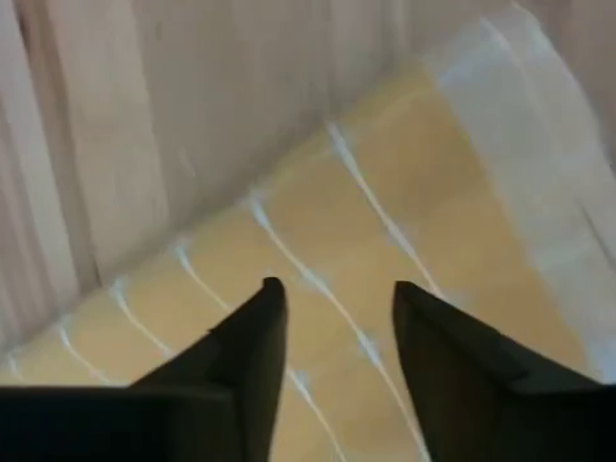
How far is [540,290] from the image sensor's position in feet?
0.413

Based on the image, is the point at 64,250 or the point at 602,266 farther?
the point at 64,250

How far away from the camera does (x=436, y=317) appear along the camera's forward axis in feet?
0.270

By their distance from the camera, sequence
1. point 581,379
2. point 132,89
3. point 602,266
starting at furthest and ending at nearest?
1. point 132,89
2. point 602,266
3. point 581,379

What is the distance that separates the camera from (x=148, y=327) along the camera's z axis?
15.4cm

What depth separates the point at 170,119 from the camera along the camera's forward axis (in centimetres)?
15.2

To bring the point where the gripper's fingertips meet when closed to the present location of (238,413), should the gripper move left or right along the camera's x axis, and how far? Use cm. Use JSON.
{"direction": "left", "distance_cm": 2.1}

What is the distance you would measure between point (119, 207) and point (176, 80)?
0.054 metres

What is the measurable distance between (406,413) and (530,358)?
0.087m

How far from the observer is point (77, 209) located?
16.8 centimetres

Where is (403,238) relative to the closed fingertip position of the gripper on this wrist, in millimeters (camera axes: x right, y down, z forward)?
(18, -16, 19)

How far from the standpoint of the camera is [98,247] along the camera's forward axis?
17.0cm

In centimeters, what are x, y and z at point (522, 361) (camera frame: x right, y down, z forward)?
(3.4, 2.1, 6.5)

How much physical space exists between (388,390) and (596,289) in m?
0.073

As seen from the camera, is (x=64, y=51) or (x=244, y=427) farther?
(x=64, y=51)

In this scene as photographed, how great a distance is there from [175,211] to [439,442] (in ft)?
0.397

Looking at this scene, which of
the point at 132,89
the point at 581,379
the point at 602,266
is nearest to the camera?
the point at 581,379

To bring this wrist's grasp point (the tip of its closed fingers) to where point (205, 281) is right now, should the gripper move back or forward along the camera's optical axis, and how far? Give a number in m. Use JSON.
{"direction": "forward", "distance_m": 0.036}

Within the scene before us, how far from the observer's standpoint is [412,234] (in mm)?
127

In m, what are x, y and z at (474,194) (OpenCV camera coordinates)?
(0.050, -0.011, 0.124)

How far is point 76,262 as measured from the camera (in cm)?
17.3

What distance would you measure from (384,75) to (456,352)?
0.318ft

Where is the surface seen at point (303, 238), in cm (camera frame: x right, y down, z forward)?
(-0.1, 0.2, 13.6)

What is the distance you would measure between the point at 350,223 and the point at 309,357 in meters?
0.049

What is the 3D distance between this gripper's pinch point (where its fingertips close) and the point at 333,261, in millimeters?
27

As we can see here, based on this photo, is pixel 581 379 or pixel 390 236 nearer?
pixel 581 379

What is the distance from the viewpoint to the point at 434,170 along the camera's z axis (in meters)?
0.125
